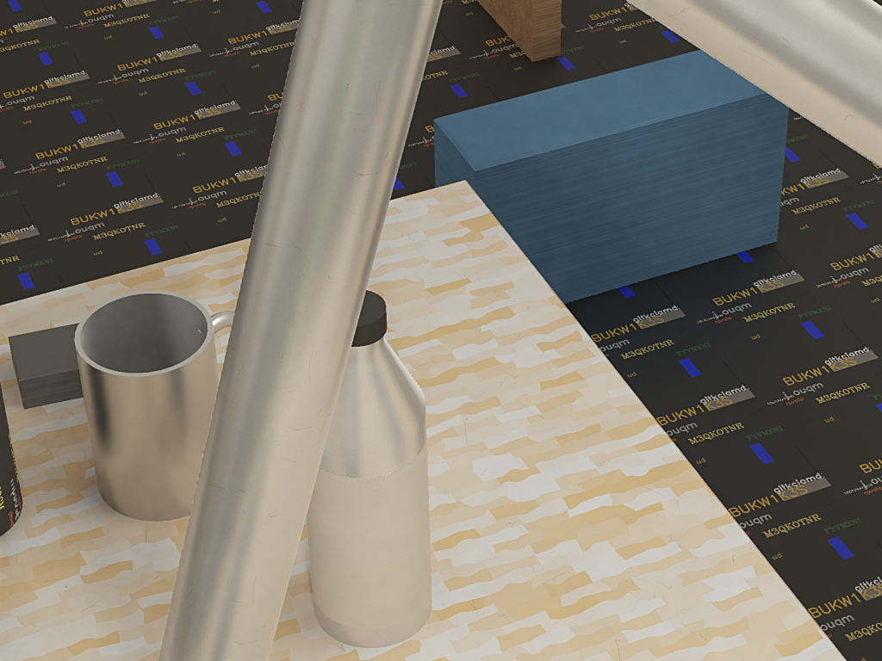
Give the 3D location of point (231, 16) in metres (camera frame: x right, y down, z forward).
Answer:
(-0.314, -0.470, 3.319)

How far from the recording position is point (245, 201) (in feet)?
9.662

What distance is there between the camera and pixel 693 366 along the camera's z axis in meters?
2.660

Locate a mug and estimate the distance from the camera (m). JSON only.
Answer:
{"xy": [152, 407], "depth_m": 1.238}

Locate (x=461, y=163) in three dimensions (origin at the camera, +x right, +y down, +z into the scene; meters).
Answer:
(0.024, -0.196, 2.608)

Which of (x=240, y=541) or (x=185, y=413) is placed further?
(x=185, y=413)

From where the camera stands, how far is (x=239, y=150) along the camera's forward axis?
304.1 cm

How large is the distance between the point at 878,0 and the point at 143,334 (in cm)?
223.6

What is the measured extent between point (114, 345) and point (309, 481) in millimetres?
507

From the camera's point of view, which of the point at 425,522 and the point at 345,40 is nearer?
the point at 345,40

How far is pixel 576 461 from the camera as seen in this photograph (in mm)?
1325

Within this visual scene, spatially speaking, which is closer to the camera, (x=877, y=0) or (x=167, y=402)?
(x=167, y=402)

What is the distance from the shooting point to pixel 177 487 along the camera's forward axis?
1279mm

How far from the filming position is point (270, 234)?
0.739 meters

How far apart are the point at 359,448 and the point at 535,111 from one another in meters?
1.581

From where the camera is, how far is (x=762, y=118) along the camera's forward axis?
271.0cm

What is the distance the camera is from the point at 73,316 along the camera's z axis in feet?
4.742

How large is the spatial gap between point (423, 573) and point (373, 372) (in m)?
0.143
